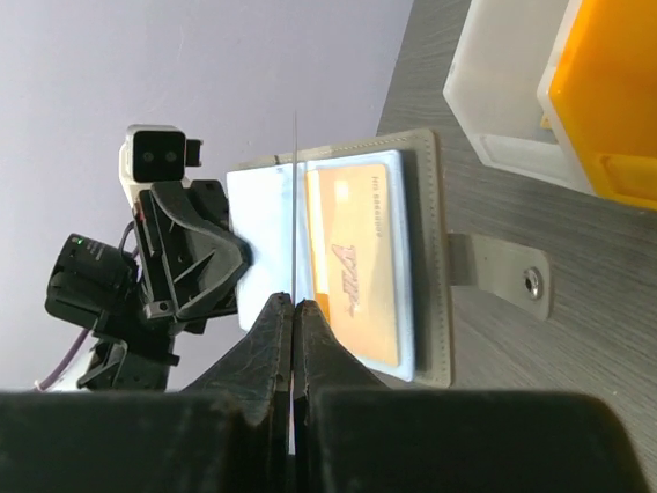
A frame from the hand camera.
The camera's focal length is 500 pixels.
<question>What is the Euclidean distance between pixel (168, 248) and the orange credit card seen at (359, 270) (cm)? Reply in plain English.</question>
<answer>~17.7 centimetres</answer>
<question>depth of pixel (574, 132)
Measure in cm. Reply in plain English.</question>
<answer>Estimated at 24.4 centimetres.</answer>
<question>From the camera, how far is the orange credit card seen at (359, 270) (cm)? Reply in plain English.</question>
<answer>About 21.1 centimetres from the camera.</answer>
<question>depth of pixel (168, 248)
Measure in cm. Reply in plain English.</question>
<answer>Maybe 33.8 centimetres.</answer>
